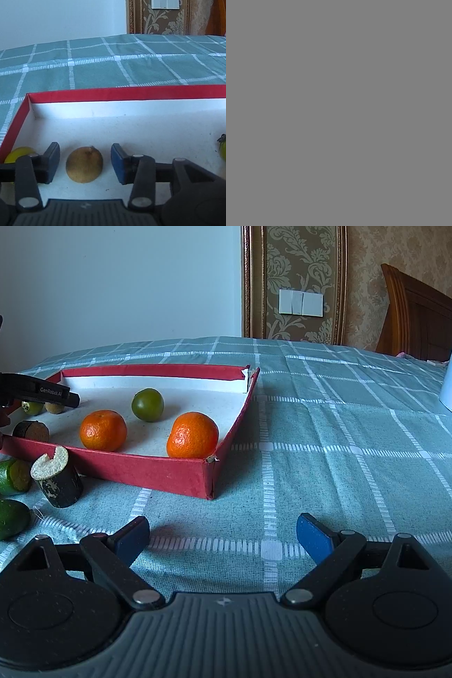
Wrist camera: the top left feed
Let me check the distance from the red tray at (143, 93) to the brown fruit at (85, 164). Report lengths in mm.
roughly 110 millimeters

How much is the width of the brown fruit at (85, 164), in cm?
roughly 3.0 centimeters

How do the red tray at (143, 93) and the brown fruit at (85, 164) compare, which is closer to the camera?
the brown fruit

